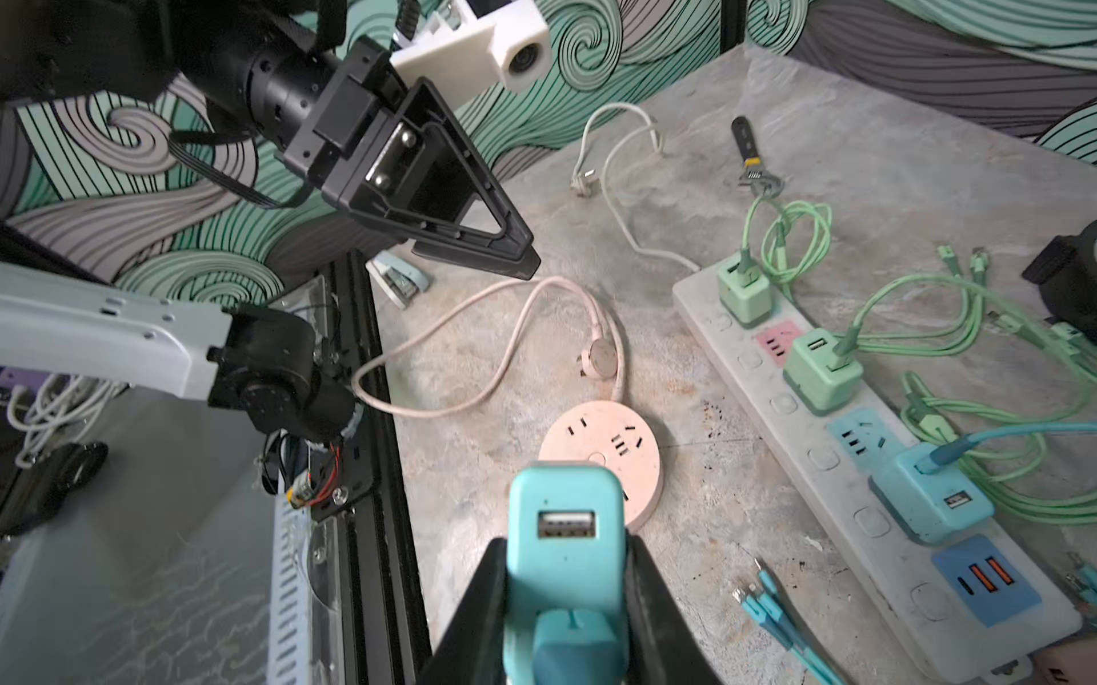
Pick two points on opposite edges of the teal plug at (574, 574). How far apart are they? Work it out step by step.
True size ≈ 2.4 cm
Edges: (508, 574), (623, 574)
Size in the image = 623 − 508 = 115 px
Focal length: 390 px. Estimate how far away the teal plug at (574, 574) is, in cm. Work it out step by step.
Depth = focal length × true size / size in the image = 390 × 2.4 / 115 = 8.1 cm
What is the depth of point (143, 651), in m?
0.362
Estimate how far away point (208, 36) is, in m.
0.188
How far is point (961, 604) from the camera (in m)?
0.212
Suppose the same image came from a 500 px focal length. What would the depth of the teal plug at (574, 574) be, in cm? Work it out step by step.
Depth = focal length × true size / size in the image = 500 × 2.4 / 115 = 10.4 cm
